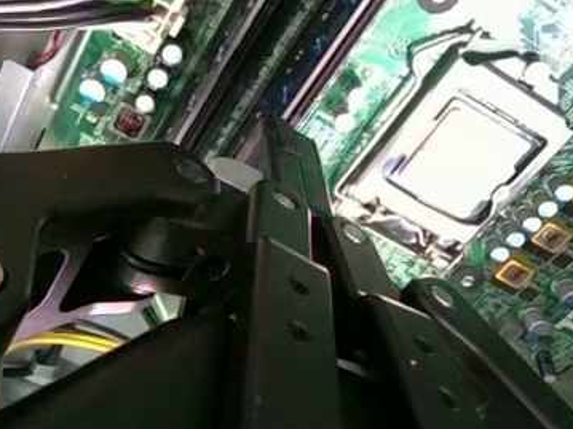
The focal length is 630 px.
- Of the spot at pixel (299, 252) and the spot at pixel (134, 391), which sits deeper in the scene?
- The spot at pixel (299, 252).
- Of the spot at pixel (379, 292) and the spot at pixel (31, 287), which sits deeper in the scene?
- The spot at pixel (379, 292).
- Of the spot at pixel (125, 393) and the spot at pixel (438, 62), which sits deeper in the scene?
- The spot at pixel (438, 62).
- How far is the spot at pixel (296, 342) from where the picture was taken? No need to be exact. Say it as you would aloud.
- Three inches.
